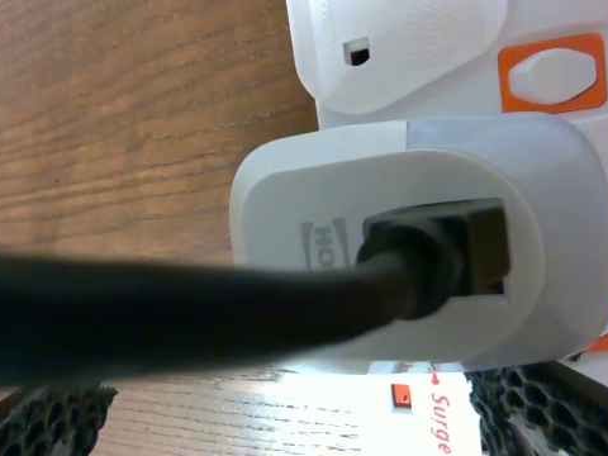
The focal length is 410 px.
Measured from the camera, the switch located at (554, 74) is 9.1 centimeters away.
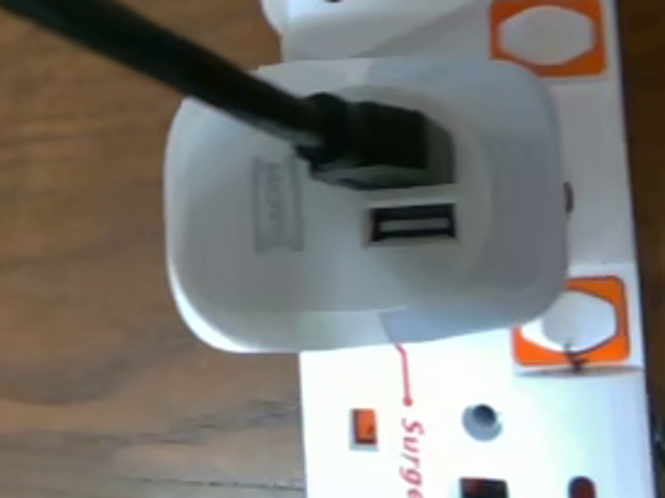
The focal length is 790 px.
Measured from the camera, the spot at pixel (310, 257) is 12.7 centimeters away.
